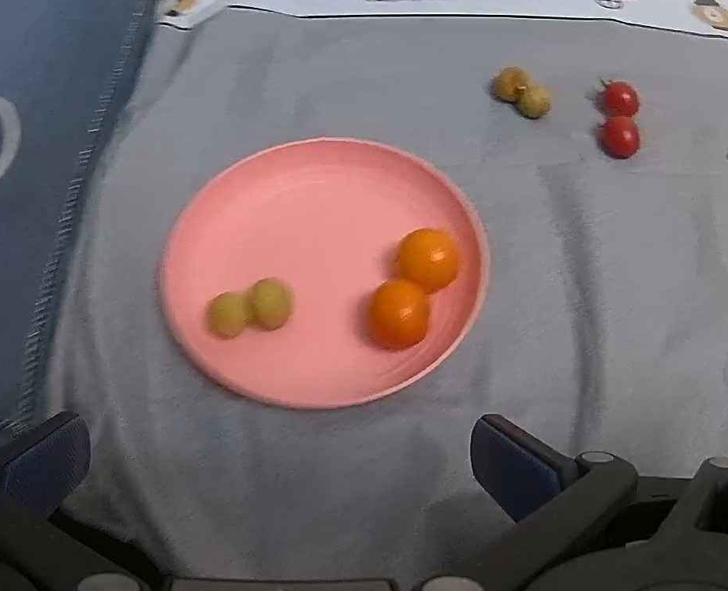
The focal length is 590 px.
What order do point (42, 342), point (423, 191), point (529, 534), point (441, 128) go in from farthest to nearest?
1. point (441, 128)
2. point (423, 191)
3. point (42, 342)
4. point (529, 534)

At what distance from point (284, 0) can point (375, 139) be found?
8.92 inches

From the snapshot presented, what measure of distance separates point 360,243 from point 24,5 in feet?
1.033

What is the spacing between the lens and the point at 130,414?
0.313 meters

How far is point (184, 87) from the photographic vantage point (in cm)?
46.5

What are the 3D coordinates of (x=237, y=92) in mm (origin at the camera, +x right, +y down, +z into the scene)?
(-104, -173, 469)

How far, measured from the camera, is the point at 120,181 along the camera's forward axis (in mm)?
398

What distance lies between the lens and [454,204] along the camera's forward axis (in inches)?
14.93

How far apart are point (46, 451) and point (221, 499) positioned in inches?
8.56

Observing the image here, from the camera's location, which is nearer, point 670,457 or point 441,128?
point 670,457

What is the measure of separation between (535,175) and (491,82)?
4.40 inches

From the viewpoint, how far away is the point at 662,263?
0.373 metres

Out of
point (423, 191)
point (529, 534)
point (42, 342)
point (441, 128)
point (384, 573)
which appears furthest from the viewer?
point (441, 128)

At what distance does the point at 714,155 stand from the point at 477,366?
0.967 feet

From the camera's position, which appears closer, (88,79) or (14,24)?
(14,24)

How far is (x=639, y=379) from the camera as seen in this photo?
0.328 metres

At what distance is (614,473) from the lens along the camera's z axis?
0.095 metres

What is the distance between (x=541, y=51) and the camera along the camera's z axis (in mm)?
500

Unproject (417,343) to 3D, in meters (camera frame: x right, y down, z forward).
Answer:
(0.031, 0.028, 0.340)

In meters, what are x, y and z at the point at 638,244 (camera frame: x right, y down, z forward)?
(0.195, -0.034, 0.383)

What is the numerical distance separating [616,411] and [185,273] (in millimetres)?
279

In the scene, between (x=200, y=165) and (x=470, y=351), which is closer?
(x=470, y=351)

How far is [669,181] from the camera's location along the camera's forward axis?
1.358 ft
